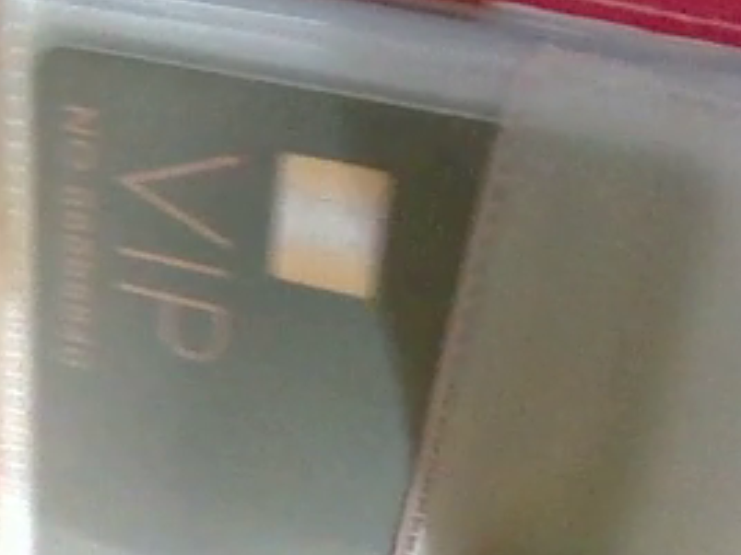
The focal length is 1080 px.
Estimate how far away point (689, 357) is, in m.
0.088
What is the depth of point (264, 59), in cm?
9.2
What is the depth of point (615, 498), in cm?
9.3
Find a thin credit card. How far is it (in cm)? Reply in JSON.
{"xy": [250, 238], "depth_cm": 9.8}
